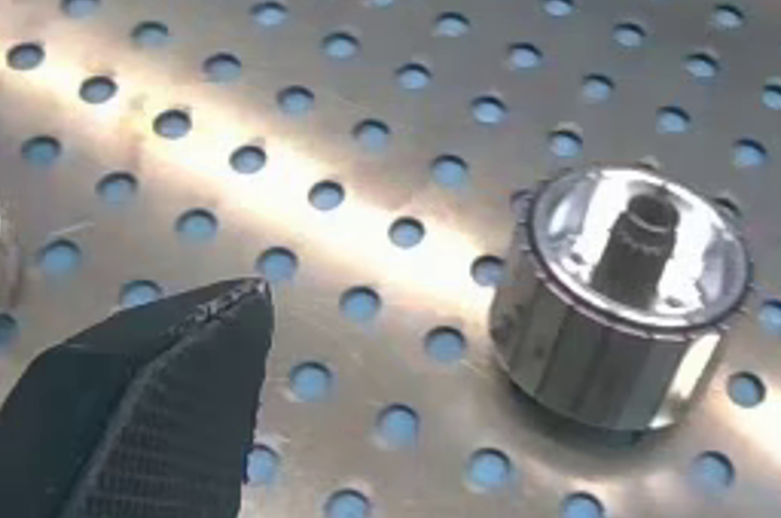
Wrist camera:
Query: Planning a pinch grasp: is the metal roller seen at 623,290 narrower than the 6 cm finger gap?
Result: yes
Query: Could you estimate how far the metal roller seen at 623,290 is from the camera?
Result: about 17.7 cm
